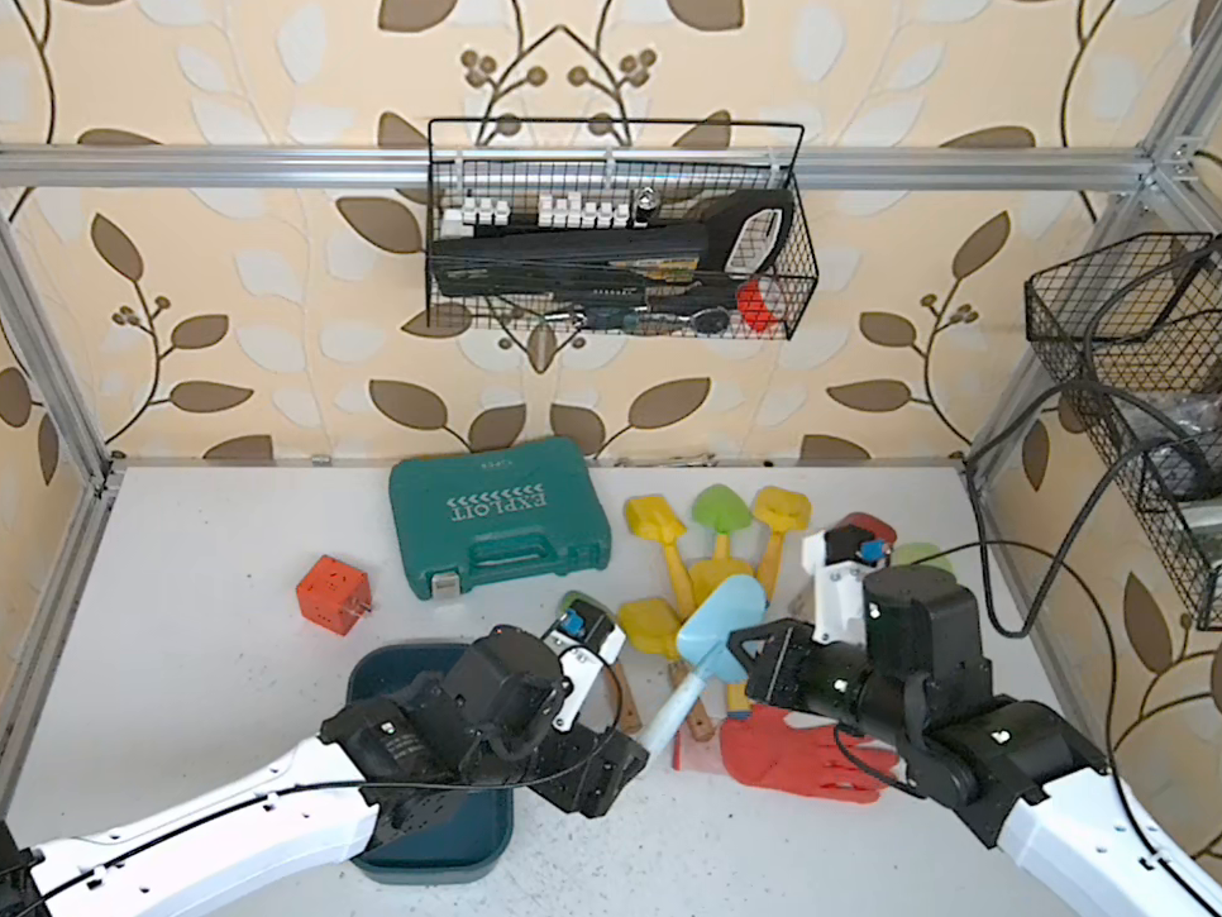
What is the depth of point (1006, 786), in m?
0.528
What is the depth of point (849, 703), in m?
0.663
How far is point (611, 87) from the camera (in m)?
0.893
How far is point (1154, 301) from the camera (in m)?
0.877
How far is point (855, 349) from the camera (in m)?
1.124
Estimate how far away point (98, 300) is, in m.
1.072
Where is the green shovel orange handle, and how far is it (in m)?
(717, 509), 1.172 m
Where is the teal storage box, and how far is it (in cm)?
(471, 843), 83.7 cm
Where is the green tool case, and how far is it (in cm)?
(511, 510), 111.4 cm
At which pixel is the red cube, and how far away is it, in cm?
(333, 593), 103.5 cm
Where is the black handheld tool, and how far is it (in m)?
(733, 233), 0.869 m
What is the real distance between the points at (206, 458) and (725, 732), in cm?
76.3
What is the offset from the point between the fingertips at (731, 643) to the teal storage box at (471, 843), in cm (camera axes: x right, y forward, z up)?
-22.3, 4.1, -18.4
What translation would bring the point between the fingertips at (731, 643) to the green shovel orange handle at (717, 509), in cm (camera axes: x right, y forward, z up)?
8.3, 37.6, 13.4
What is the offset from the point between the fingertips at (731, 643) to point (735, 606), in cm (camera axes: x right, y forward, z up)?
0.1, -0.8, 3.2
